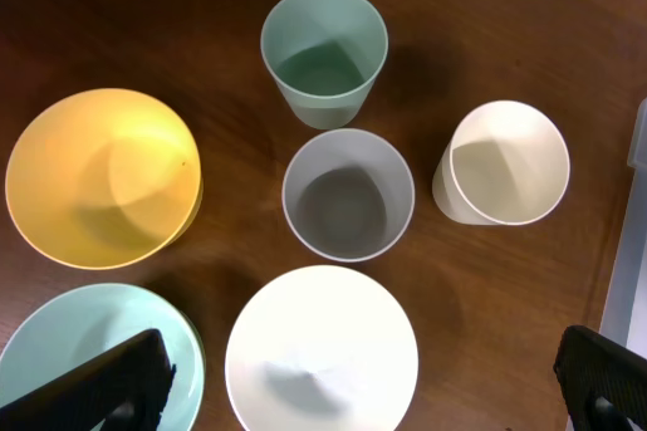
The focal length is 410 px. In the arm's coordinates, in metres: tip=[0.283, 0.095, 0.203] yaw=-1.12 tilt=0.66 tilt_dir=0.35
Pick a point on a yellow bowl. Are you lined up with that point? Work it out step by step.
Yellow bowl: pixel (106, 180)
Going straight down, the gripper lands at: (343, 308)
Gap right in the picture ≈ -0.179 m
Gap up in the picture ≈ 0.090 m
Picture right, in the arm's axes = (cos(yaw), sin(yaw)) = (cos(-1.12), sin(-1.12)) = (0.436, -0.900)
Picture up, in the arm's axes = (-sin(yaw), cos(yaw)) = (0.900, 0.436)
Move = gap right × picture right + gap up × picture up = -0.179 × (0.436, -0.900) + 0.090 × (0.900, 0.436) = (0.003, 0.200) m
Goal = tip + move = (0.283, 0.095) + (0.003, 0.200) = (0.286, 0.295) m
Length of the move = √(0.003² + 0.200²) = 0.200 m
Lined up (within 0.02 m)? 0.200 ≥ 0.02, so no
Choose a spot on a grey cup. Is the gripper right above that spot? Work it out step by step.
Grey cup: pixel (348, 184)
Going straight down, the gripper lands at: (343, 308)
Gap right in the picture ≈ 0.002 m
Gap up in the picture ≈ 0.091 m
Picture right, in the arm's axes = (cos(yaw), sin(yaw)) = (cos(-1.12), sin(-1.12)) = (0.436, -0.900)
Picture up, in the arm's axes = (-sin(yaw), cos(yaw)) = (0.900, 0.436)
Move = gap right × picture right + gap up × picture up = 0.002 × (0.436, -0.900) + 0.091 × (0.900, 0.436) = (0.083, 0.038) m
Goal = tip + move = (0.283, 0.095) + (0.083, 0.038) = (0.366, 0.133) m
Length of the move = √(0.083² + 0.038²) = 0.091 m
Lined up (within 0.02 m)? 0.091 ≥ 0.02, so no
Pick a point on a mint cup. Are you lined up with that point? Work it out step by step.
Mint cup: pixel (323, 33)
Going straight down, the gripper lands at: (343, 308)
Gap right in the picture ≈ -0.019 m
Gap up in the picture ≈ 0.192 m
Picture right, in the arm's axes = (cos(yaw), sin(yaw)) = (cos(-1.12), sin(-1.12)) = (0.436, -0.900)
Picture up, in the arm's axes = (-sin(yaw), cos(yaw)) = (0.900, 0.436)
Move = gap right × picture right + gap up × picture up = -0.019 × (0.436, -0.900) + 0.192 × (0.900, 0.436) = (0.165, 0.101) m
Goal = tip + move = (0.283, 0.095) + (0.165, 0.101) = (0.448, 0.196) m
Length of the move = √(0.165² + 0.101²) = 0.193 m
Lined up (within 0.02 m)? 0.193 ≥ 0.02, so no
